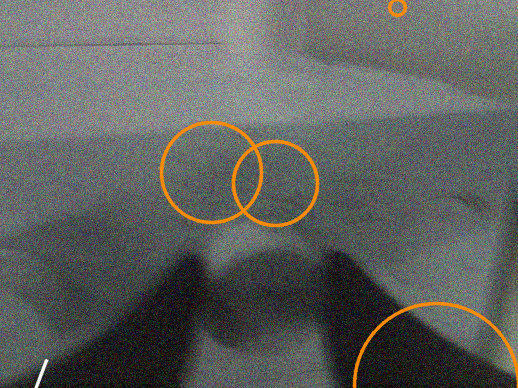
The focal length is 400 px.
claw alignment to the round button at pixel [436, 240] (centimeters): right: 6.1, up: 0.2
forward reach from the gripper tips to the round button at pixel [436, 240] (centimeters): 2.1
